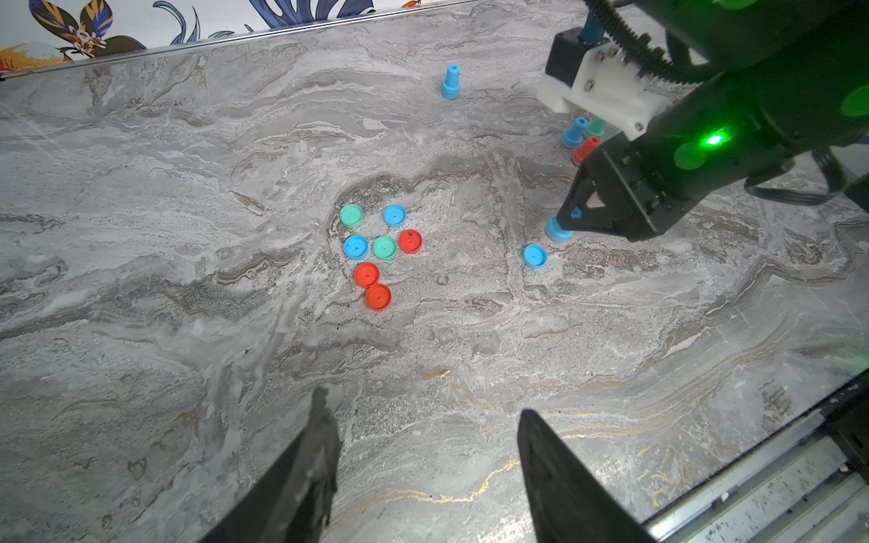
### Suppose the green cap @ column 384, row 244 gets packed so it sits right over the round blue cap @ column 535, row 253. In the photo, does the green cap @ column 384, row 244 move right or left?
Right.

### Tapping the green cap @ column 384, row 244 on its right side as the camera sees it: will that move the green cap @ column 384, row 244 away from the round blue cap @ column 535, row 253?
Yes.

